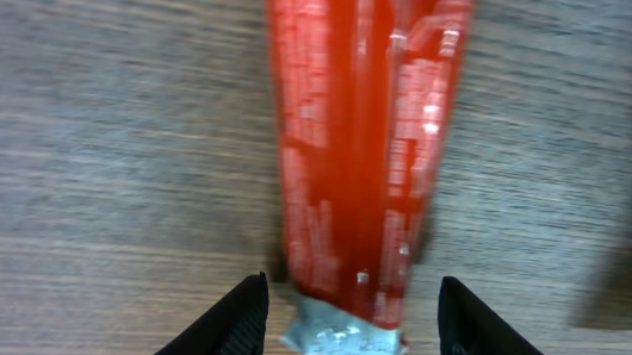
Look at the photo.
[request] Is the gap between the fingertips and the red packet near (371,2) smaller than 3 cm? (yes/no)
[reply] no
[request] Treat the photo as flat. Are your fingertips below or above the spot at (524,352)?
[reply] above
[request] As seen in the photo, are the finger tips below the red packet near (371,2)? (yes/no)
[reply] yes
